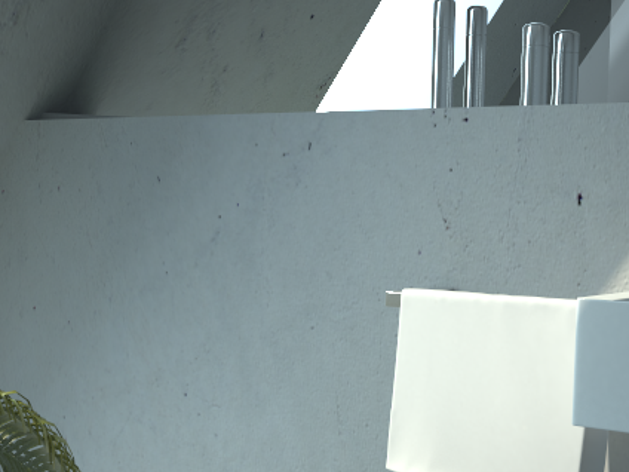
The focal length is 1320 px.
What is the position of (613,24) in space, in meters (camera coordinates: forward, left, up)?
(2.59, -0.58, 0.41)

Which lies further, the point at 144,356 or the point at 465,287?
the point at 144,356

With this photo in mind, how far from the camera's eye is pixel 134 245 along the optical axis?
3.22m

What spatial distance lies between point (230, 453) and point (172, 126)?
783 mm

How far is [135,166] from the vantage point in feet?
10.5

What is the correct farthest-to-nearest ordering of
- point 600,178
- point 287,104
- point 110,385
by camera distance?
point 110,385 > point 287,104 > point 600,178

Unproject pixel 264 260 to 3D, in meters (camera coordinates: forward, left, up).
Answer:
(2.97, 0.11, -0.06)

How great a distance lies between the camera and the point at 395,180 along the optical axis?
109 inches

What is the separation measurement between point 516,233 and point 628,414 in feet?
2.08

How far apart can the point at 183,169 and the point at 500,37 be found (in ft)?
2.72

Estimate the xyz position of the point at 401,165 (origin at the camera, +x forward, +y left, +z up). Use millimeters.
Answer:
(2750, -180, 145)

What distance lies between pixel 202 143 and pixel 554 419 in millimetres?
1160

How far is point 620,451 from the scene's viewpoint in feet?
8.07

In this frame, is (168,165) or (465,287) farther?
(168,165)

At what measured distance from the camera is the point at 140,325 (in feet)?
10.6

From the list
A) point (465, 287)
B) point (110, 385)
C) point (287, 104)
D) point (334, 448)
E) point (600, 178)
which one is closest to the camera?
point (600, 178)

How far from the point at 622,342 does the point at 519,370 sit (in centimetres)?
35

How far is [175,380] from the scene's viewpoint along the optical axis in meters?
3.15

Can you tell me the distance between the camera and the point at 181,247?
3129 millimetres

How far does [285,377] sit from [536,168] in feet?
2.52

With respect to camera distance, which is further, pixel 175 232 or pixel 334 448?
pixel 175 232

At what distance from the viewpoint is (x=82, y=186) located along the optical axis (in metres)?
3.33

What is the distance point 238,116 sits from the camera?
301 cm
